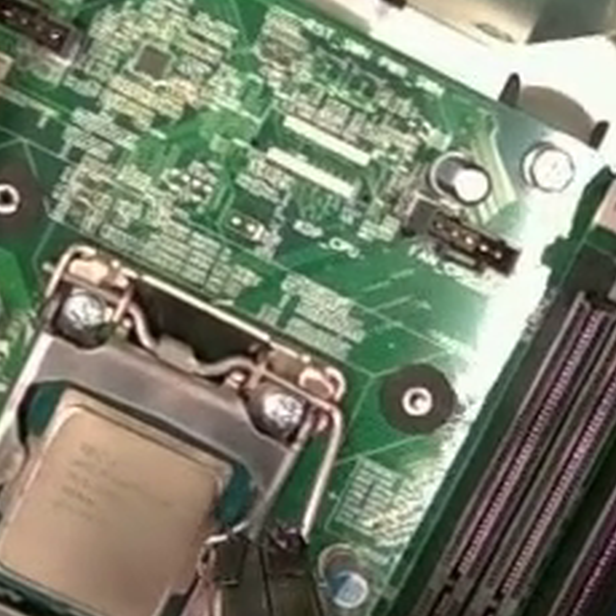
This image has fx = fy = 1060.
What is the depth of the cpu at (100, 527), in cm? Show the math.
True size ≈ 3.3 cm
Edges: (63, 604), (149, 426)
Size in the image = √((149 - 63)² + (604 - 426)²) = 198 px
Distance from the camera = focal length × true size / size in the image = 1060 × 3.3 / 198 = 17.7 cm
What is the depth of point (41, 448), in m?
0.170
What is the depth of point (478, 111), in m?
0.173
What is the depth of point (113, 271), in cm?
17.2
